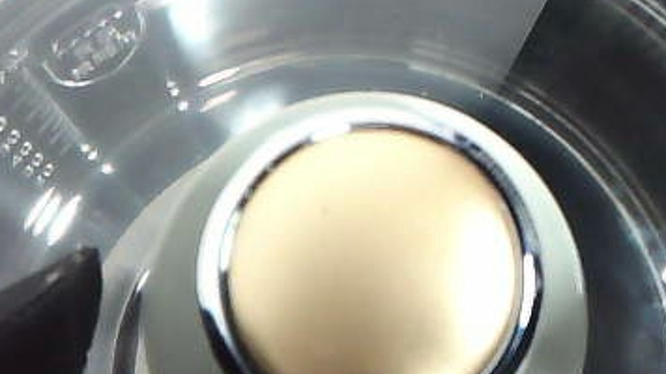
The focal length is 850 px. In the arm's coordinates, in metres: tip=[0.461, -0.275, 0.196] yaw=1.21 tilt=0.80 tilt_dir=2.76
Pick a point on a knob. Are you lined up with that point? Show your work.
Knob: pixel (375, 296)
Spot straight below the gripper: (387, 271)
Offset right in the image ≈ -0.002 m
Offset up in the image ≈ -0.007 m
Image right, in the arm's axes = (cos(yaw), sin(yaw)) = (cos(1.21), sin(1.21)) = (0.353, 0.936)
Image up, in the arm's axes = (-sin(yaw), cos(yaw)) = (-0.936, 0.353)
Move = offset right × image right + offset up × image up = -0.002 × (0.353, 0.936) + (-0.007) × (-0.936, 0.353) = (0.006, -0.004) m
Goal = tip + move = (0.461, -0.275) + (0.006, -0.004) = (0.467, -0.279) m
Length of the move = √(0.006² + (-0.004)²) = 0.007 m
Lined up (within 0.02 m)? 0.007 < 0.02, so yes
